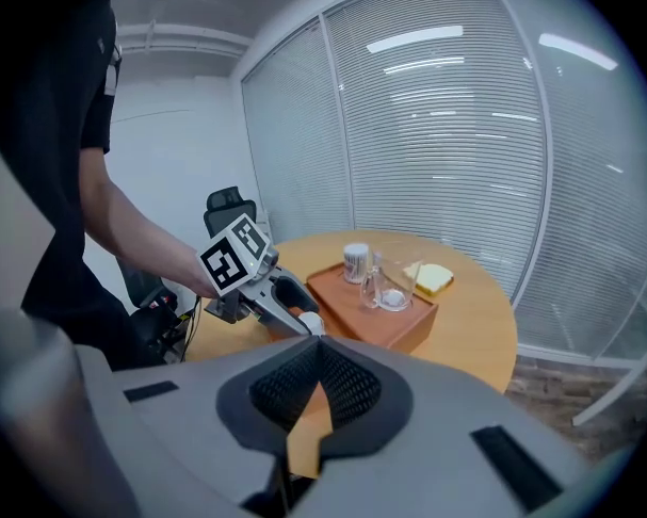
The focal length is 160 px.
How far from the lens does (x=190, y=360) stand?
251 mm

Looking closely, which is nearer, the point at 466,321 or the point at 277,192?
the point at 466,321

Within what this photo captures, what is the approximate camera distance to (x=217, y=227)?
128.3cm

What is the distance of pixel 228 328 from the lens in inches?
13.40

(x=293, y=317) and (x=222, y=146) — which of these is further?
(x=222, y=146)

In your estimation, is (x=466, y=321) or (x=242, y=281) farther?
(x=466, y=321)

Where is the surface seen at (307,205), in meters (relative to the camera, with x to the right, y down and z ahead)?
(-0.129, -0.436, 1.262)

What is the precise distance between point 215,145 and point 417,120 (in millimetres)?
1757

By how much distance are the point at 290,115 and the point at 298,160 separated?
14.80 inches

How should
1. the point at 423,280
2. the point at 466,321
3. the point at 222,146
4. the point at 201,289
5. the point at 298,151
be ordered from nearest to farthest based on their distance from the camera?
the point at 201,289 → the point at 466,321 → the point at 423,280 → the point at 298,151 → the point at 222,146

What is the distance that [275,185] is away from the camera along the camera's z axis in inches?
55.12

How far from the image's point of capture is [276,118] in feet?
3.523

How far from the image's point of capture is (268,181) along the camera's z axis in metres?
1.441

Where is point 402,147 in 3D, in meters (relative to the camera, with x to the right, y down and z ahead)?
(0.411, -0.581, 0.693)

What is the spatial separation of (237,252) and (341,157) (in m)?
1.011

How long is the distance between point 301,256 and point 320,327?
44.7cm

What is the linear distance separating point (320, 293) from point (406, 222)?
76.5 centimetres

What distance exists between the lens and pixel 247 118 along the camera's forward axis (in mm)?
1250

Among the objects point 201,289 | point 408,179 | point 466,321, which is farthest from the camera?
point 408,179

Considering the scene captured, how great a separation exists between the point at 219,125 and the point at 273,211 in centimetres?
112.5

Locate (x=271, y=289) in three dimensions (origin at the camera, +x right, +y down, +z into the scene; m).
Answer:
(-0.078, 0.046, 0.233)

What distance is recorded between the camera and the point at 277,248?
811 mm

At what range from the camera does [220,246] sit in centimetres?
17.2
